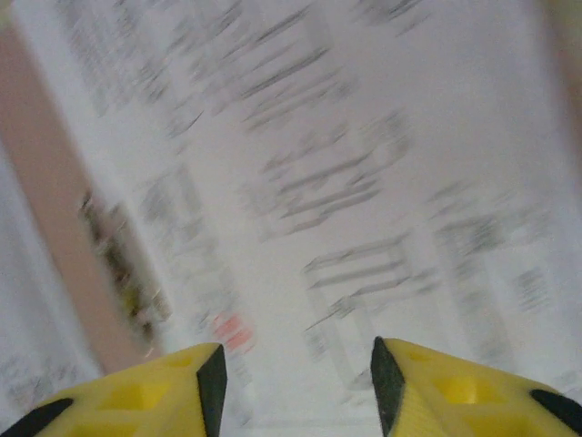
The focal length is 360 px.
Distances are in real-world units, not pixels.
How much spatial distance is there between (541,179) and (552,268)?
0.032 meters

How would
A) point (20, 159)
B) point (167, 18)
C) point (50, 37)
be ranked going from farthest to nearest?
1. point (20, 159)
2. point (50, 37)
3. point (167, 18)

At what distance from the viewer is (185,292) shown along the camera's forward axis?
0.191m

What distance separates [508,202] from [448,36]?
6.0 centimetres

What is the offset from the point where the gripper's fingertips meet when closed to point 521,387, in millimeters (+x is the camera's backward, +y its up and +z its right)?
(29, 6, 40)

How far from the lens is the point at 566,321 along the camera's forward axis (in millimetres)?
125

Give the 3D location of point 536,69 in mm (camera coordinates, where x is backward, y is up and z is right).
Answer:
(-110, 47, 77)

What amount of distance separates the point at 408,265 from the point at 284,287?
0.189 ft

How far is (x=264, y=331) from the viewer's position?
0.177m

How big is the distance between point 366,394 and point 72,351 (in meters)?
0.209

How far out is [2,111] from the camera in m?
0.216

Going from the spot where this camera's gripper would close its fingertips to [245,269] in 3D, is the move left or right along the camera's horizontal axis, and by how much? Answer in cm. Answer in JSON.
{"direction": "left", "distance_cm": 2.5}

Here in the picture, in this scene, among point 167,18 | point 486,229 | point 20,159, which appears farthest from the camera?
point 20,159

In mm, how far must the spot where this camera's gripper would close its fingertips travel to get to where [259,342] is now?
93

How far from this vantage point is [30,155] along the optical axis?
215 millimetres

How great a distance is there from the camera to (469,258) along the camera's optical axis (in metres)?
0.132

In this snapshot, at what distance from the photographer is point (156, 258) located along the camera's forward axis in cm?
19.3

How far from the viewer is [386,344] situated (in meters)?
0.084

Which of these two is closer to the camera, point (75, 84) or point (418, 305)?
point (418, 305)

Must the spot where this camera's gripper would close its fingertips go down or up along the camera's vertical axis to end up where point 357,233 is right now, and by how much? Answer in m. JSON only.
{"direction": "up", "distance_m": 0.031}

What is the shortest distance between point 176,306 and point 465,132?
0.541 ft

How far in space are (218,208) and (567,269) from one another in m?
0.141

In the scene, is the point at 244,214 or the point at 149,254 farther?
the point at 149,254

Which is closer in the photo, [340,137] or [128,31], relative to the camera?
[340,137]

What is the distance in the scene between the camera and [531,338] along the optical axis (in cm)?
13.0

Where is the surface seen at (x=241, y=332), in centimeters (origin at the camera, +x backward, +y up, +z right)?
(-18.3, -5.9, -2.7)

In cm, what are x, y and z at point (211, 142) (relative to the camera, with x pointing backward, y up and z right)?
(-16.2, 3.5, -3.8)
